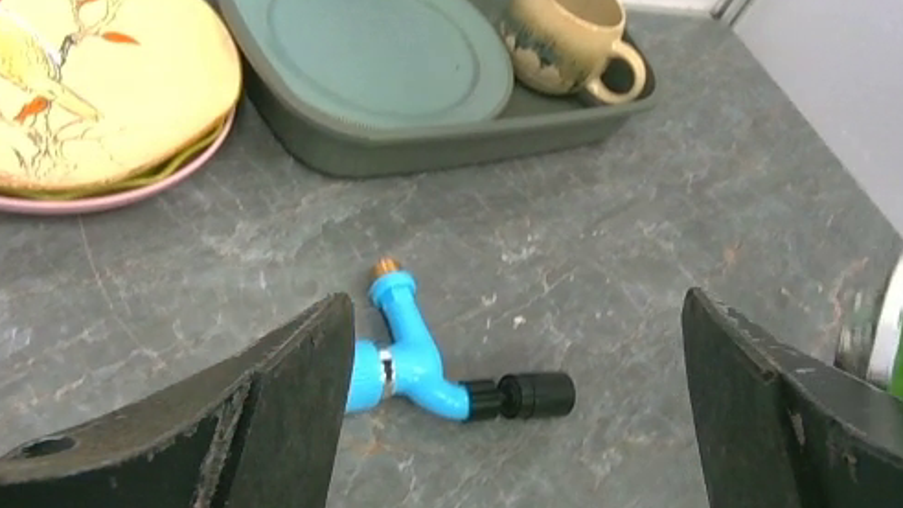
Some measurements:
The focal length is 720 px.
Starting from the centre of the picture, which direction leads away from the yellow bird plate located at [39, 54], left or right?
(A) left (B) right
(B) right
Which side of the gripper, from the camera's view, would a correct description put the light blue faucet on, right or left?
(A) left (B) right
(A) left
